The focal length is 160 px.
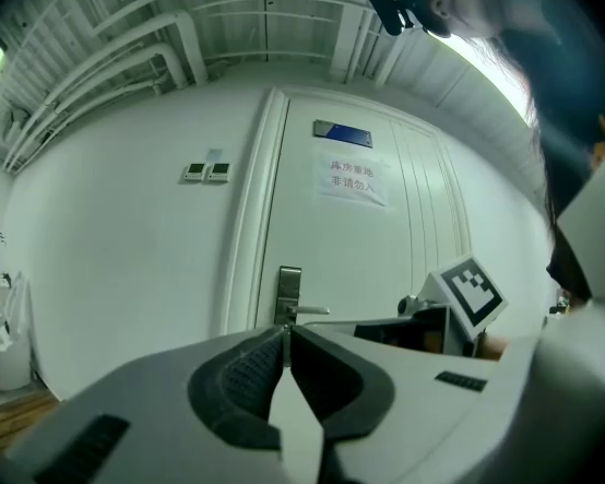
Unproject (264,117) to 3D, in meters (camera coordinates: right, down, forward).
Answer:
(-0.162, -0.580, 0.649)

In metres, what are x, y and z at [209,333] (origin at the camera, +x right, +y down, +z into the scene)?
(-0.302, 0.304, 0.446)

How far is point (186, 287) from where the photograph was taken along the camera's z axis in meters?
0.47

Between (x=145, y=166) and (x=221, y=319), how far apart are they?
79.1 cm

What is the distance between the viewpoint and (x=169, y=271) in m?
0.47

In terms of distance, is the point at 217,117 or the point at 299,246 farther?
the point at 217,117

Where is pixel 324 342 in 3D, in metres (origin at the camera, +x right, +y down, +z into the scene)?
(0.013, 0.054, 0.081)

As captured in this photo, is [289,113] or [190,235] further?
[289,113]

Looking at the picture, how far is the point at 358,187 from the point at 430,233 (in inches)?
15.26

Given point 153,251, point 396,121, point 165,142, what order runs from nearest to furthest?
point 153,251 → point 165,142 → point 396,121

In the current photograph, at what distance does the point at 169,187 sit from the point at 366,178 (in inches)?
32.45

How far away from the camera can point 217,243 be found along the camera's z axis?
0.52 meters

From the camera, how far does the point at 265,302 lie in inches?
19.76

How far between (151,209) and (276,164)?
55.4cm

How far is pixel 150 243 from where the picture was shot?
1.579 ft

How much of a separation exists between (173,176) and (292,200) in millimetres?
527

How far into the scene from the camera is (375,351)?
0.07 metres

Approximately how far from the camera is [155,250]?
1.571 feet

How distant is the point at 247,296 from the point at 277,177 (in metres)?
0.45

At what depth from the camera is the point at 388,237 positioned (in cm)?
61.2

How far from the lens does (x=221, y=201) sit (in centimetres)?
55.7

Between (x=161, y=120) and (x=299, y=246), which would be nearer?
(x=299, y=246)

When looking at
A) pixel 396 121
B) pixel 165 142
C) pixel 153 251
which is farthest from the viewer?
pixel 396 121
